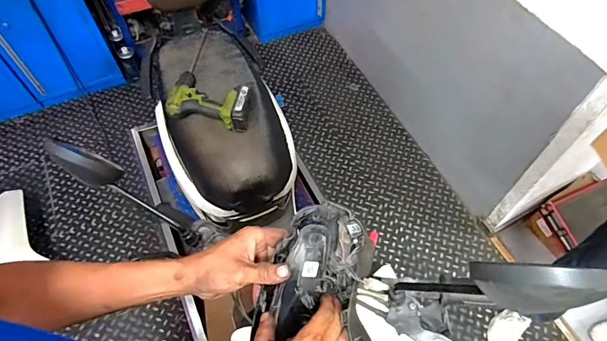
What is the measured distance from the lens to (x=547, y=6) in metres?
1.107

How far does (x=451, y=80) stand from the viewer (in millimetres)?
2197

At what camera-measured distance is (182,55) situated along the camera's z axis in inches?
45.00

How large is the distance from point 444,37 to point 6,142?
2280 mm

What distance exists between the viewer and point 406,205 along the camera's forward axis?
6.009 feet

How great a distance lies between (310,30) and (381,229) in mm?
1346

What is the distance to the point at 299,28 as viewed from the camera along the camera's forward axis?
241.0 cm

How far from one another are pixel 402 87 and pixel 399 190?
80.7cm

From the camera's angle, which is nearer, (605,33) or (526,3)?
(605,33)

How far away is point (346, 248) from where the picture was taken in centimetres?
50.3

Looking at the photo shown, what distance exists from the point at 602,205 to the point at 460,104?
0.889 metres

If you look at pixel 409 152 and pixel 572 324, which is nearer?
pixel 572 324

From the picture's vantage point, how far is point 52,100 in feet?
6.593

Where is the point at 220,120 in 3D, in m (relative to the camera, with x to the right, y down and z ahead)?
(-0.213, -0.128, 1.023)

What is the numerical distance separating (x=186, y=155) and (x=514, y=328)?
135.2 centimetres

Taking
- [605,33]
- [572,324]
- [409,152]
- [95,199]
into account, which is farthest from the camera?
[409,152]

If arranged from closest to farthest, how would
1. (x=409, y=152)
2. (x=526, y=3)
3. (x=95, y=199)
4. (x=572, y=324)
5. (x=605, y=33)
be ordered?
(x=605, y=33), (x=526, y=3), (x=572, y=324), (x=95, y=199), (x=409, y=152)

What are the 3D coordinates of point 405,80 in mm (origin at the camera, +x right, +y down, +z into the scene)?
(615, -543, 2371)

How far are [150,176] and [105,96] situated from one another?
543mm

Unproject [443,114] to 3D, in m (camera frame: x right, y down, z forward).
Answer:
(0.811, -0.323, 2.263)

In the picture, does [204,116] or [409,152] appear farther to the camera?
[409,152]

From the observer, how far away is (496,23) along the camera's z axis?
192.7 centimetres

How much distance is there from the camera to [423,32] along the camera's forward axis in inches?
86.67
